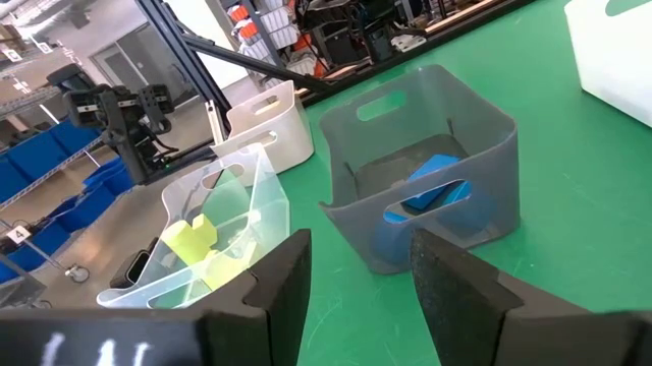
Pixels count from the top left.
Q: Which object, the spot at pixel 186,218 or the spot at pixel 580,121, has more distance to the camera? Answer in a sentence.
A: I'd go with the spot at pixel 186,218.
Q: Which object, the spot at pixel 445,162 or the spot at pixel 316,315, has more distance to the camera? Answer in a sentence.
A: I'd go with the spot at pixel 445,162.
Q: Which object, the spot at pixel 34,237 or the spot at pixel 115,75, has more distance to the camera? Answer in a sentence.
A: I'd go with the spot at pixel 115,75.
